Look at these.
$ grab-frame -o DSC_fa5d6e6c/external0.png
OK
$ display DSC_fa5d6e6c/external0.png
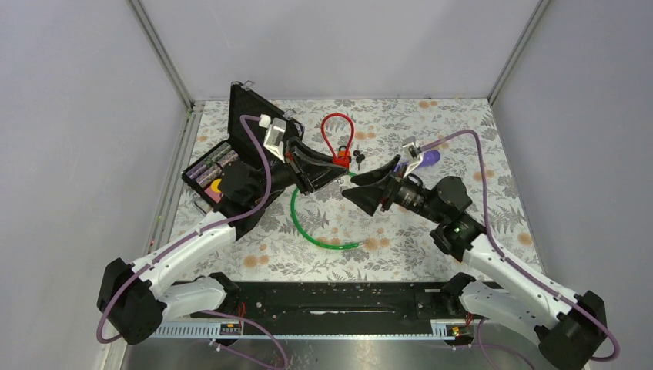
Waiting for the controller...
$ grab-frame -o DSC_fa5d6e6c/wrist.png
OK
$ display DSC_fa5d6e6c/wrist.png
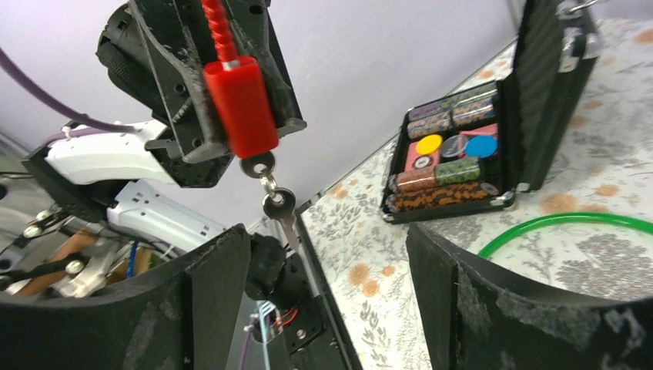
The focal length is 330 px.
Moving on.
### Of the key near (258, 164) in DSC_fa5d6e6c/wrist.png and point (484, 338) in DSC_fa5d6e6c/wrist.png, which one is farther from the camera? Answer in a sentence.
I'd go with the key near (258, 164) in DSC_fa5d6e6c/wrist.png.

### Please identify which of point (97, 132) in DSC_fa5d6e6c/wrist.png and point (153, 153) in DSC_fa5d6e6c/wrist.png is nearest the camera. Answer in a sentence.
The nearer one is point (153, 153) in DSC_fa5d6e6c/wrist.png.

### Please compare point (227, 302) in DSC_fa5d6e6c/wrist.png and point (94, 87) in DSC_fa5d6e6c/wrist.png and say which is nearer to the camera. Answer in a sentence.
That's point (227, 302) in DSC_fa5d6e6c/wrist.png.

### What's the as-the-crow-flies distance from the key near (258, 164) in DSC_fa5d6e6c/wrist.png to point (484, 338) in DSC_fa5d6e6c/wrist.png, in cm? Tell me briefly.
Roughly 10.3 cm in a straight line.

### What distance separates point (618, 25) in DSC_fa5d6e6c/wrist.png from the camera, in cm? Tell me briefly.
Depth: 58.8 cm.

